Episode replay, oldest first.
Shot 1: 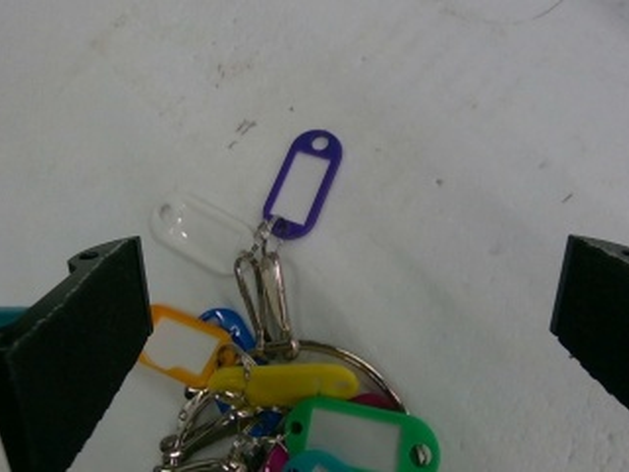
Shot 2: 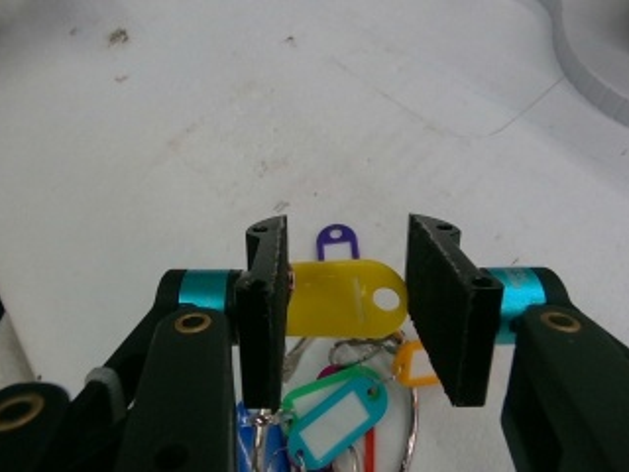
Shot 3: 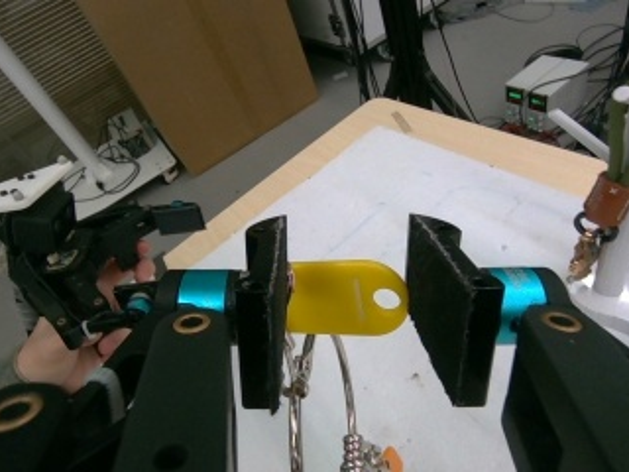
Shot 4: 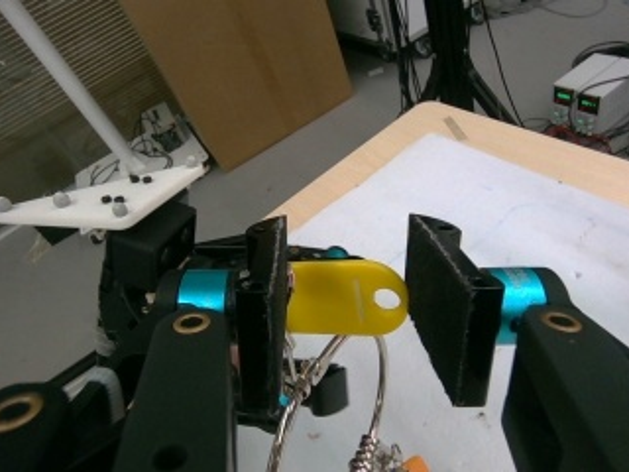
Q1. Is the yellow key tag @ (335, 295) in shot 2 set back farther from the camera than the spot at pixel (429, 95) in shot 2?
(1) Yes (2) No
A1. 2

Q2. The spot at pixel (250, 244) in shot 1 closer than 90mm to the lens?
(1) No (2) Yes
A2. 1

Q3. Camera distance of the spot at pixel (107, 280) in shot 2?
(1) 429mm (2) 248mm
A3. 2

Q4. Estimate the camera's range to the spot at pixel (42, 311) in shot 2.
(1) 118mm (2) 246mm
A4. 2

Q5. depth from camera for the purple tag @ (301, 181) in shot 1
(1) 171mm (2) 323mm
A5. 1

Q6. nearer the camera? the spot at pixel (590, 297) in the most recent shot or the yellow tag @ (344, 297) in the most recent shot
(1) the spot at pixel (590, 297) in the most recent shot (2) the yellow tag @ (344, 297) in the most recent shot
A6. 2

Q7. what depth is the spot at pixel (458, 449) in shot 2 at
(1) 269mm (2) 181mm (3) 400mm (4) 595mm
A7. 2

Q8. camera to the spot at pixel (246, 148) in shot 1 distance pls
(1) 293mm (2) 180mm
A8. 2

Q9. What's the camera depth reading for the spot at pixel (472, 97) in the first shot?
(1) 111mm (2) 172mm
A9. 2

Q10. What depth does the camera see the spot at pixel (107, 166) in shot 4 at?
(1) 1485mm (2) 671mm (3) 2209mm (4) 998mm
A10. 3

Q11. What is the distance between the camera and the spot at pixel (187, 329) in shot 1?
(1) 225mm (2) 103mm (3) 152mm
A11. 3

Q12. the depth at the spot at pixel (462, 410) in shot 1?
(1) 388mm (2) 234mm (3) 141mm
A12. 3

